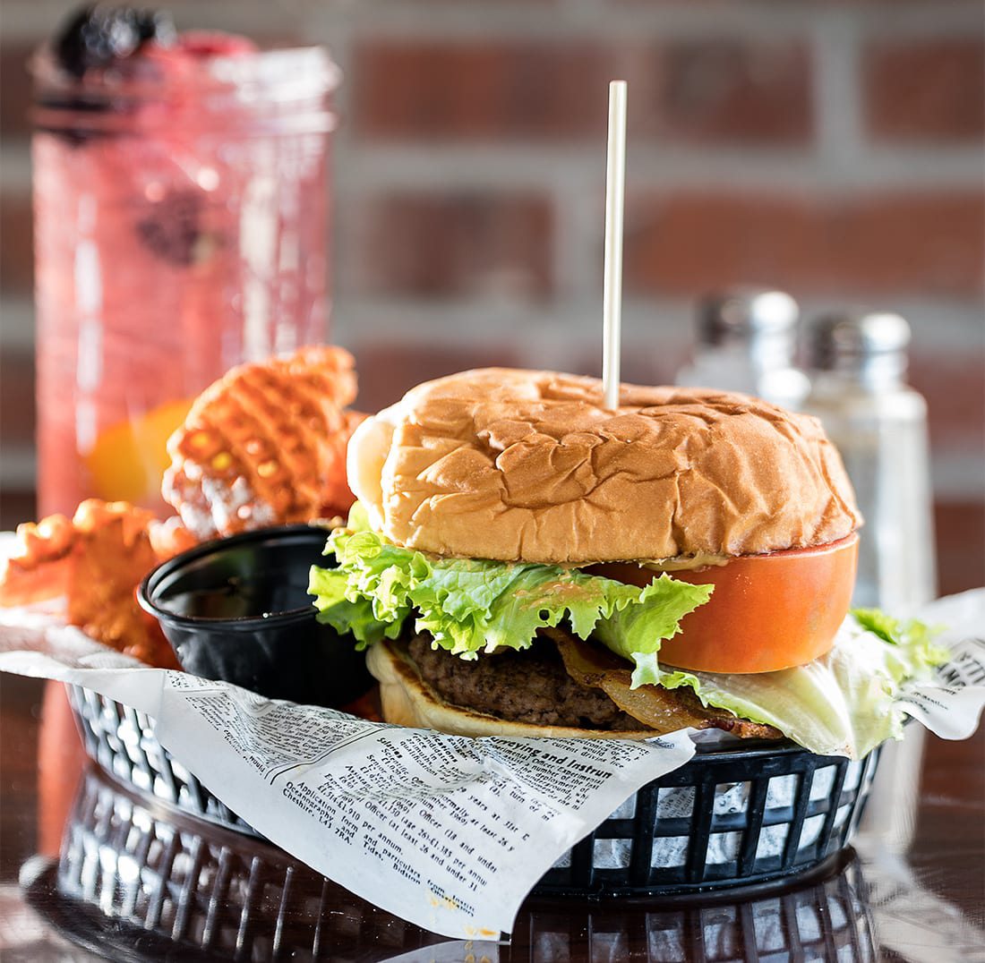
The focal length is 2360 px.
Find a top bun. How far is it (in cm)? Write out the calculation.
Pixel: (593, 471)
Edge pixels: (348, 459), (849, 482)
Size in pixels = √((849 - 348)² + (482 - 459)²) = 502 px
Physical size ≈ 10.6 cm
Depth = focal length · physical size / size in pixels = 2360 · 10.6 / 502 = 49.8 cm
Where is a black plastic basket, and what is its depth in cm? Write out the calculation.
Pixel: (626, 847)
Edge pixels: (88, 753), (850, 835)
Size in pixels = √((850 - 88)² + (835 - 753)²) = 766 px
Physical size ≈ 15.7 cm
Depth = focal length · physical size / size in pixels = 2360 · 15.7 / 766 = 48.4 cm
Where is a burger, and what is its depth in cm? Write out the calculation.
Pixel: (611, 566)
Edge pixels: (350, 516), (926, 634)
Size in pixels = √((926 - 350)² + (634 - 516)²) = 588 px
Physical size ≈ 12.4 cm
Depth = focal length · physical size / size in pixels = 2360 · 12.4 / 588 = 49.8 cm
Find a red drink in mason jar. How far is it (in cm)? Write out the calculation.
Pixel: (167, 240)
Edge pixels: (68, 512), (226, 36)
Size in pixels = √((226 - 68)² + (512 - 36)²) = 502 px
Physical size ≈ 15.7 cm
Depth = focal length · physical size / size in pixels = 2360 · 15.7 / 502 = 73.8 cm
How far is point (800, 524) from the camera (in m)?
0.500
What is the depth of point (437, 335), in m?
0.992
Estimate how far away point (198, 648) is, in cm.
52.5
